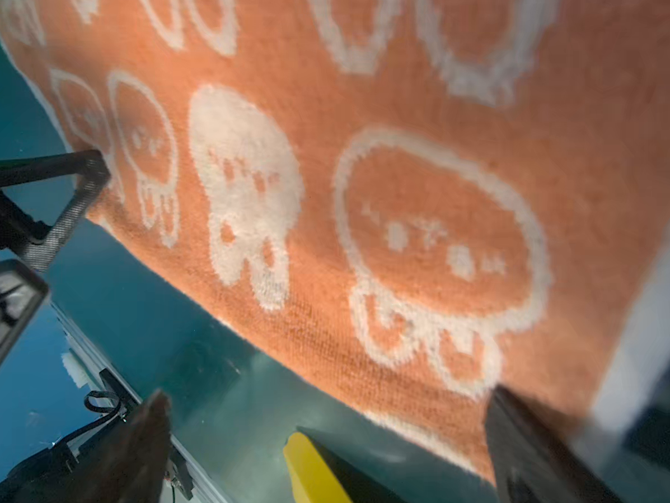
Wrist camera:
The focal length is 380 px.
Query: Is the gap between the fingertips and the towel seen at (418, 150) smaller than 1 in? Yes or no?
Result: No.
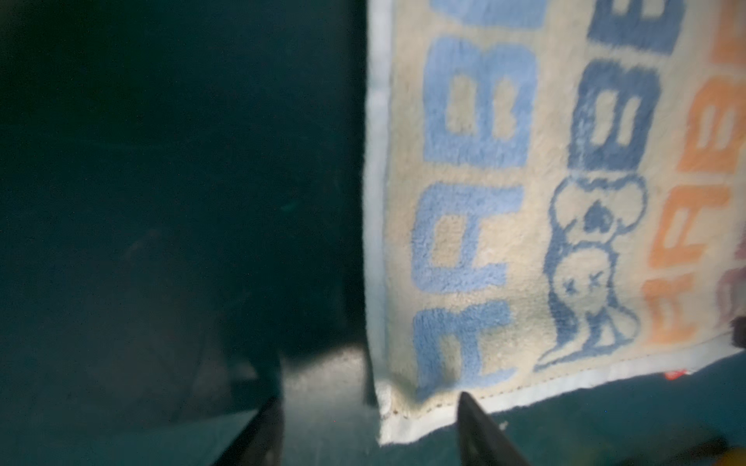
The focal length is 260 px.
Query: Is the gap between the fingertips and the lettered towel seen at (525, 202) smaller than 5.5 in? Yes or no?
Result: Yes.
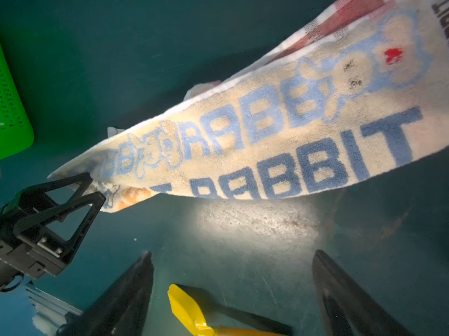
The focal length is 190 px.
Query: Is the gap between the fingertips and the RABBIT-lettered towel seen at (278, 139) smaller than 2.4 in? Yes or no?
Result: No.
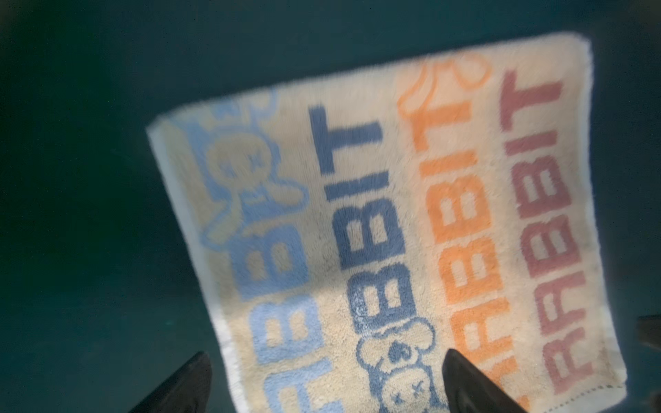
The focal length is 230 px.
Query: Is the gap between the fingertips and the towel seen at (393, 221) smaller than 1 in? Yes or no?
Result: No.
